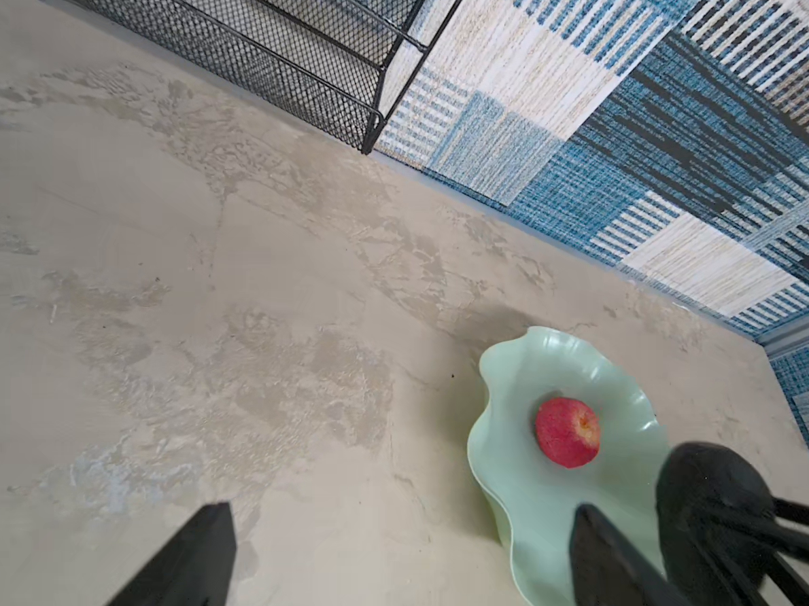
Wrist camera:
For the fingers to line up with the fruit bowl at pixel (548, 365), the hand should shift fourteen centimetres right.
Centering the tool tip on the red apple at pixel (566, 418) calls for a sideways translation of fifteen centimetres right.
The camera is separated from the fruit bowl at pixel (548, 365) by forty-three centimetres.
